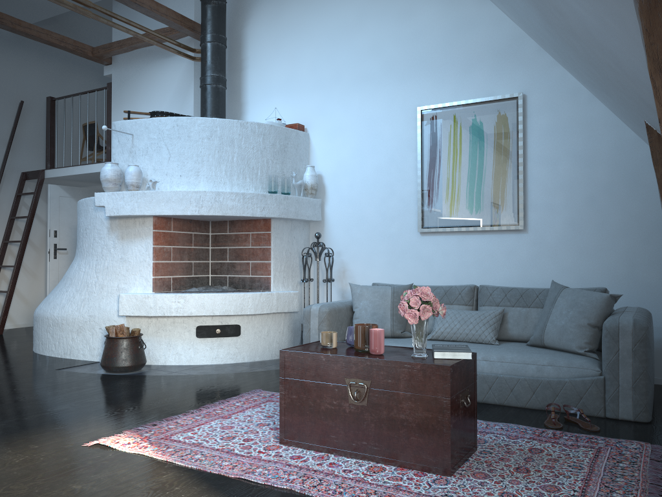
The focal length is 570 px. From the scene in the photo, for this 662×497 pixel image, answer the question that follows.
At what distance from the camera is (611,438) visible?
3.05 m

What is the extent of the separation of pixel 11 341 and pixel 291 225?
3.80m

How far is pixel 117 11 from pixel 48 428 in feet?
19.2

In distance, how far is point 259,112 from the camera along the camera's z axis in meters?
6.41

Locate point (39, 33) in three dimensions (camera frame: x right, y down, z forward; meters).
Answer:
(-3.32, -2.44, 6.52)

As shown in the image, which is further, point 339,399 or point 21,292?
point 21,292

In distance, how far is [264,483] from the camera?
8.01 feet

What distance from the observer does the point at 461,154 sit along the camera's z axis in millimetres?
5217

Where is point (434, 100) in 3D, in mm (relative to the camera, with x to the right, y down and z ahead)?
(970, -1389, 5392)

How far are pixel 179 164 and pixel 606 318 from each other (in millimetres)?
3813

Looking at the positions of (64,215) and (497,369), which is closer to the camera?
(497,369)

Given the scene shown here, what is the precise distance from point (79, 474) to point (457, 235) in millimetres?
3705

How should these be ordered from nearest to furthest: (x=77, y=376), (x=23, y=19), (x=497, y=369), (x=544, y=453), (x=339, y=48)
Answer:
(x=544, y=453), (x=497, y=369), (x=77, y=376), (x=339, y=48), (x=23, y=19)

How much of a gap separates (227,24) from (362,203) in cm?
279

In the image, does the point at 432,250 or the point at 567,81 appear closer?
the point at 567,81

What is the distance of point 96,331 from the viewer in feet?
17.9

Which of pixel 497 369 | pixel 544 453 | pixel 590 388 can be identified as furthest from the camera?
pixel 497 369

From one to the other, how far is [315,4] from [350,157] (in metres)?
1.72

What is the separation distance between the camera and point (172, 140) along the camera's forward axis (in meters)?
5.38

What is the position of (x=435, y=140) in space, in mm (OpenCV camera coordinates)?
(973, -1003, 5343)

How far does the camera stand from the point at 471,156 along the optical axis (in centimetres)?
517

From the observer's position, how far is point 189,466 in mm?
2654

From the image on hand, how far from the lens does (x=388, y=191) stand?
5.61m
